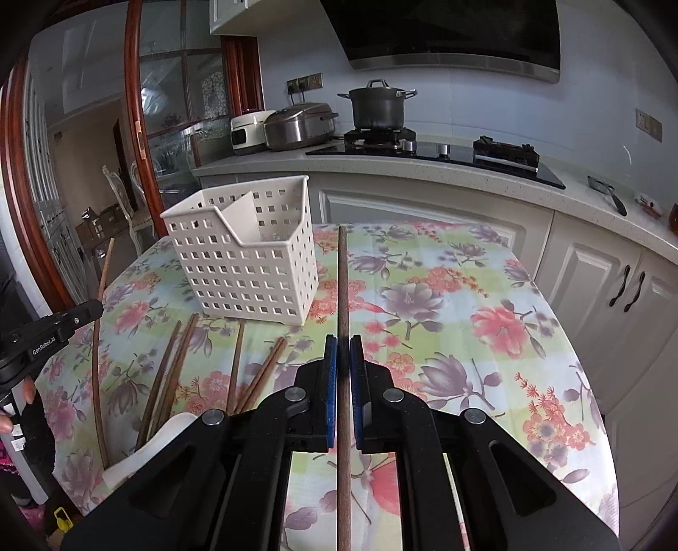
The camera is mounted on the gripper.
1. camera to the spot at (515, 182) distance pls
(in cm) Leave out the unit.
45
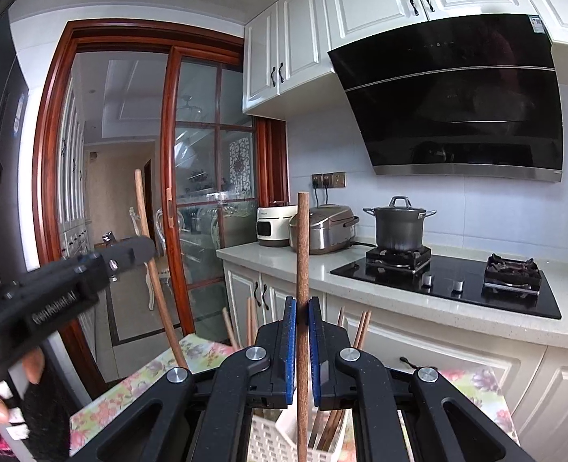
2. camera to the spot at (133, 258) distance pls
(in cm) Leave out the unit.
15
